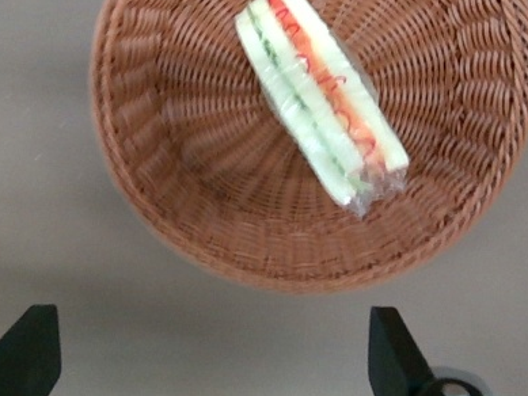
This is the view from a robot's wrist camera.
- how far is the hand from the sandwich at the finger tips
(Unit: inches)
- 6.7 in
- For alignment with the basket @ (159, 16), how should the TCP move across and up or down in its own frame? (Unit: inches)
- Left by 2.1 in, up by 4.2 in
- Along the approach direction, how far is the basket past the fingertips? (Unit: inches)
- 8.7 in
